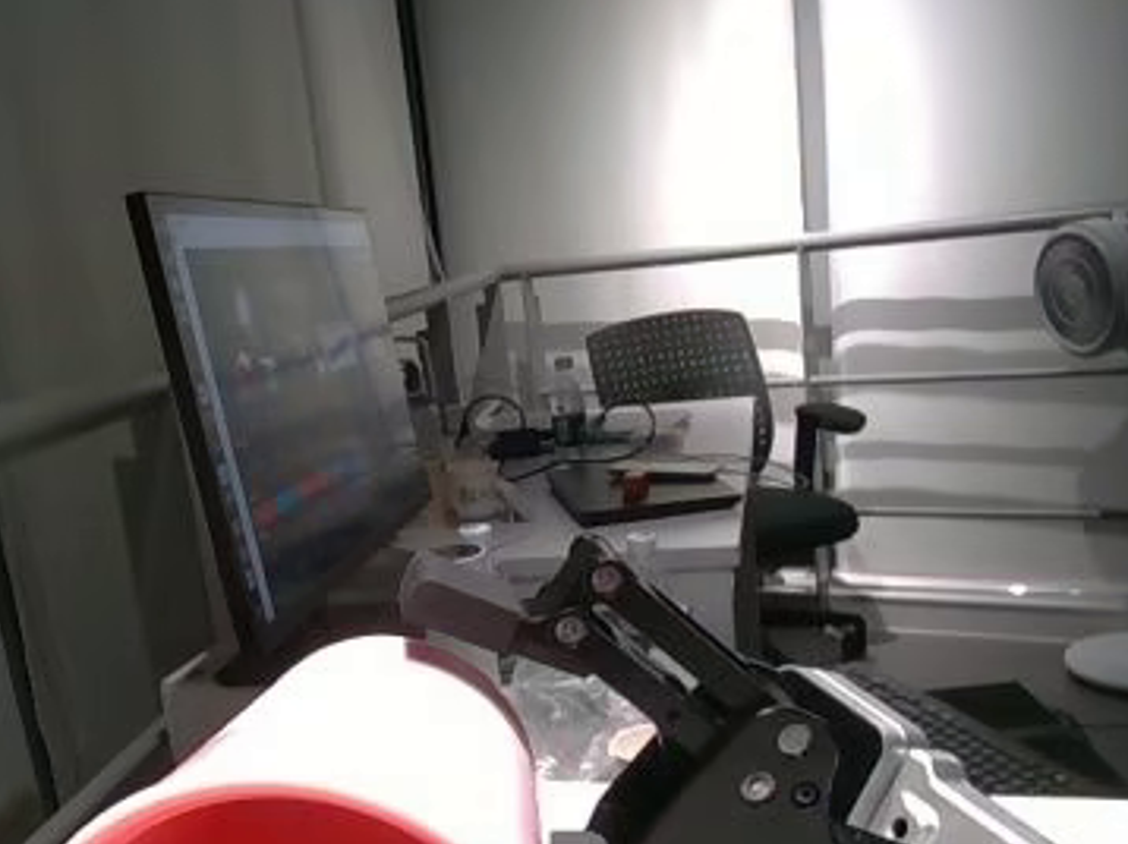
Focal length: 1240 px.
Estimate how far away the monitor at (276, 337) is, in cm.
112.8
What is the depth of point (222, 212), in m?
1.01
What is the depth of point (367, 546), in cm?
131.4
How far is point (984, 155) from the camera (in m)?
2.77
